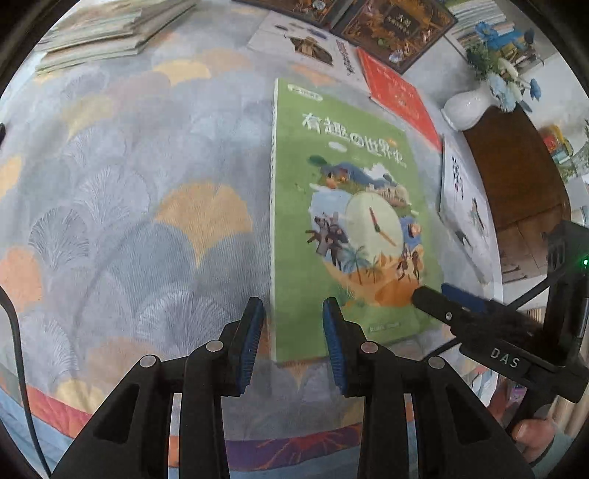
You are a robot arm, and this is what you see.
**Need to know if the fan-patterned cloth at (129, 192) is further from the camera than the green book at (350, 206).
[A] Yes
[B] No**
[B]

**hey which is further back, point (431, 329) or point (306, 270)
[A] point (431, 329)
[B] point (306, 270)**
[A]

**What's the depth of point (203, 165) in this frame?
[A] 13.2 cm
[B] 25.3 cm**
[A]

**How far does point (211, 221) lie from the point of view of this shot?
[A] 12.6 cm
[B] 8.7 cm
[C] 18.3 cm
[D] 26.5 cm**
[A]

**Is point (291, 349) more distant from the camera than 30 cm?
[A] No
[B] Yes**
[A]

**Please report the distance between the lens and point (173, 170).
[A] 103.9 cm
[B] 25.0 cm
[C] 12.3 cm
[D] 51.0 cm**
[C]

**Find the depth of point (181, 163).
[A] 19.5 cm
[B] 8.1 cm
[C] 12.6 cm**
[C]

